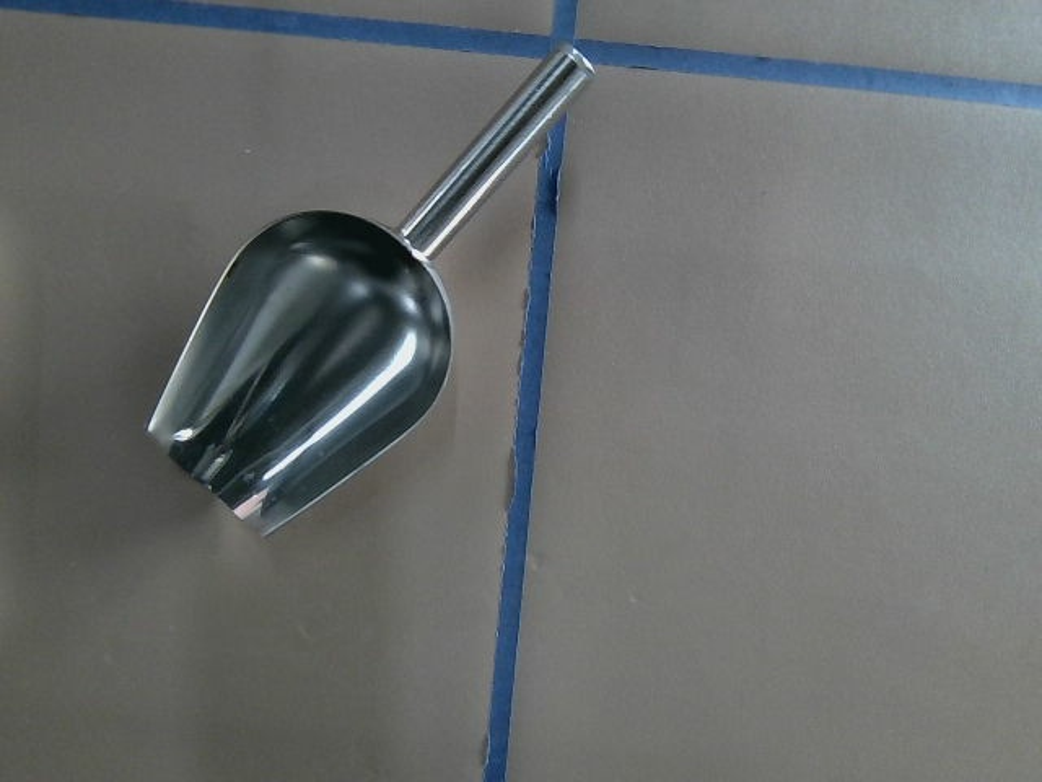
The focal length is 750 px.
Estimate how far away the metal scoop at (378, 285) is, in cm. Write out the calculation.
Actual size ≈ 23.3 cm
Edge pixels: (190, 474), (593, 71)
Apparent size = √((593 - 190)² + (474 - 71)²) = 570 px
Distance from the camera = focal length · actual size / apparent size = 750 · 23.3 / 570 = 30.7 cm
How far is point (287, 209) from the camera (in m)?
0.333
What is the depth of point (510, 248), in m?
0.335
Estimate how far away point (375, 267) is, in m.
0.299
